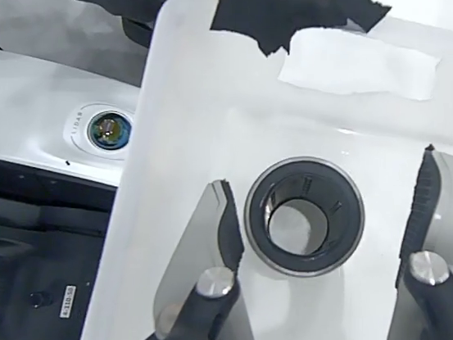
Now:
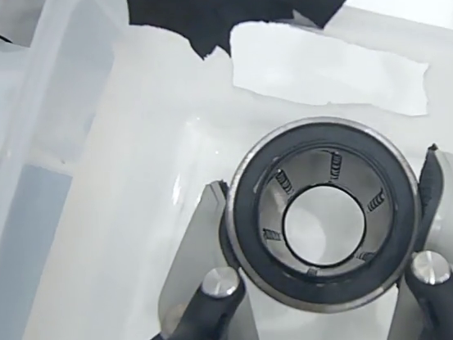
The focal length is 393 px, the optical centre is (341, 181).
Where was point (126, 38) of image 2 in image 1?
[201, 41]
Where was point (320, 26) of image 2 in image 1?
[366, 31]
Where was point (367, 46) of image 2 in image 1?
[398, 45]
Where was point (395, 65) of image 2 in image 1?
[416, 59]
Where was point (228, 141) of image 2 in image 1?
[261, 128]
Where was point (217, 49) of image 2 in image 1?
[280, 49]
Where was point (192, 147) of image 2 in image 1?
[231, 133]
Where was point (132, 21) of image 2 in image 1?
[212, 27]
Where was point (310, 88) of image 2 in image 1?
[343, 80]
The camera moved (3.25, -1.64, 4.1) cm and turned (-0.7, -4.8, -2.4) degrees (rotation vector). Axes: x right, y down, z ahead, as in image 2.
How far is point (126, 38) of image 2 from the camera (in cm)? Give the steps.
Same point in image 1: (201, 41)
Lens distortion: small
Without the rotation = (201, 41) rotated by (0.7, 4.8, 2.4) degrees = (242, 34)
Parallax in x = 242 - 126 = 116 px
Pixels from centre = 242 - 341 = -99 px
Depth = (focal length * move right - pixels from centre * move ahead) / parallax = (393 * 3.25 - (-99) * 4.1) / 116 = (1277.25 - (-405.9)) / 116 = 1683.15 / 116 = 14.5 cm
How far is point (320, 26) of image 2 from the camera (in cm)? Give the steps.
Same point in image 1: (366, 31)
Lens distortion: small
Without the rotation = (366, 31) rotated by (0.7, 4.8, 2.4) degrees = (406, 26)
Parallax in x = 406 - 320 = 86 px
Pixels from centre = 406 - 341 = 65 px
Depth = (focal length * move right - pixels from centre * move ahead) / parallax = (393 * 3.25 - 65 * 4.1) / 86 = (1277.25 - 266.5) / 86 = 1010.75 / 86 = 11.8 cm
